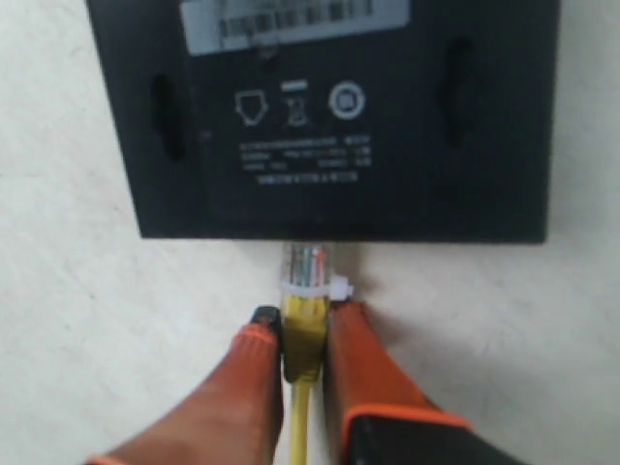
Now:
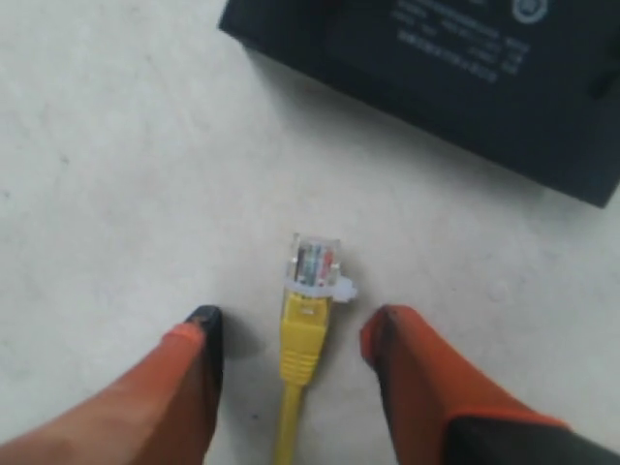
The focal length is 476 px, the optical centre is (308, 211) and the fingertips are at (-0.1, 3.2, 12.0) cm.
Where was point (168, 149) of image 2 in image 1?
[154, 273]
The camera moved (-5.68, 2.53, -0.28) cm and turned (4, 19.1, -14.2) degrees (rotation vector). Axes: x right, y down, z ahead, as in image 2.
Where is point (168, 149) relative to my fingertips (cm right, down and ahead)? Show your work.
Match in image 1: (154, 273)
Lens distortion: small
With the camera's turn undone = (154, 273) rotated by (-4, -19.1, 14.2) degrees = (-71, 252)
Disparity in x = -71 - 168 = -239 px
Pixels from centre = -71 - 308 = -379 px
Depth = (focal length * move right - pixels from centre * move ahead) / disparity = (476 * (-5.68) - (-379) * (-0.28)) / (-239) = (-2703.68 - 106.12) / (-239) = -2809.8 / (-239) = 11.8 cm
Right of the camera = (x - centre x) * depth / focal length = (168 - 308) * 11.8 / 476 = -3.5 cm
Down from the camera = (y - centre y) * depth / focal length = (149 - 211) * 11.8 / 476 = -1.5 cm
From the fingertips = (right, down, depth) - fingertips = (-3.5, -1.5, 11.8) - (-0.1, 3.2, 12.0) = (-3.4, -4.7, -0.2) cm
Would closing now pinch that exact spot? no
